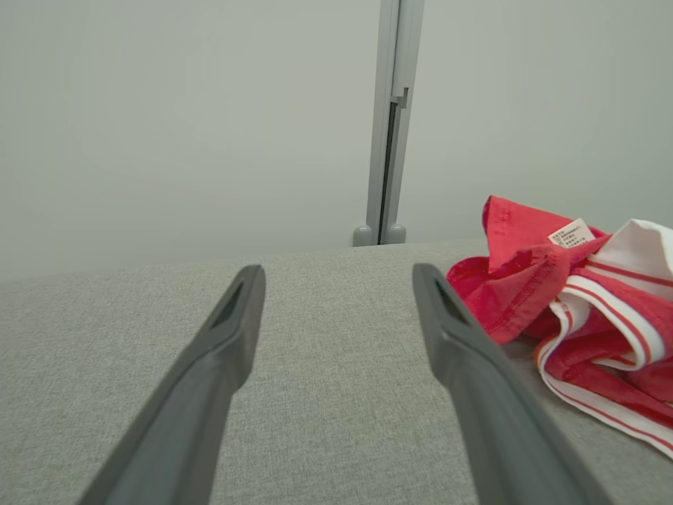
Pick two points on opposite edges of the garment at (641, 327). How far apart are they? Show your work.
Real size ~ 12.6 cm
Edge pixels: (629, 435), (654, 224)
Size in the image = sqrt((654 - 629)**2 + (435 - 224)**2) = 212 px
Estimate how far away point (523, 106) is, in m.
0.705
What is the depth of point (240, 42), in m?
0.566
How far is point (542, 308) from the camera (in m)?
0.224
